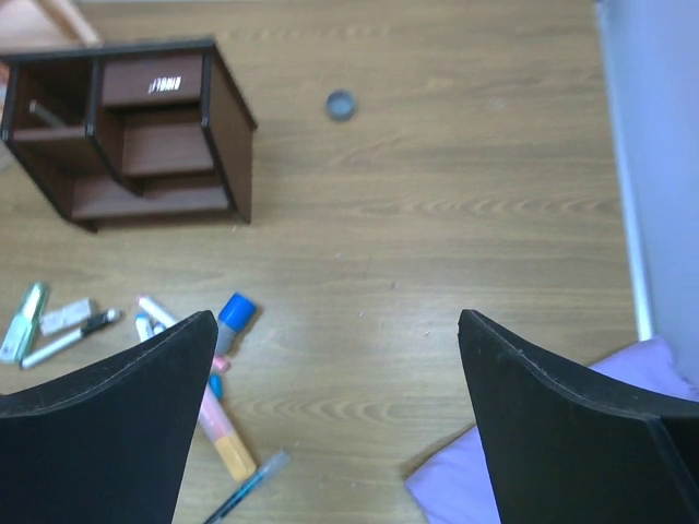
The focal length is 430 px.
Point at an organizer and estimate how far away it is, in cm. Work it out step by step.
Location: (134, 130)
Opposite edges: (124, 45), (132, 218)
Apparent size = √((132 − 124)² + (218 − 45)²) = 173 px
Real size ≈ 16.3 cm
Distance = focal length × real size ÷ apparent size = 430 × 16.3 ÷ 173 = 40.5 cm
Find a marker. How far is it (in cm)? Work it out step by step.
Location: (98, 321)
Opposite edges: (21, 364), (118, 310)
Apparent size = √((118 − 21)² + (364 − 310)²) = 111 px
Real size ≈ 11.4 cm
Distance = focal length × real size ÷ apparent size = 430 × 11.4 ÷ 111 = 44.2 cm
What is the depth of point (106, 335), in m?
0.453
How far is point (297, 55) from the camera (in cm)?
53.6
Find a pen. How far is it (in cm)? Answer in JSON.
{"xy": [273, 466], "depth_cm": 40.6}
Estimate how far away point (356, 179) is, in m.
0.487
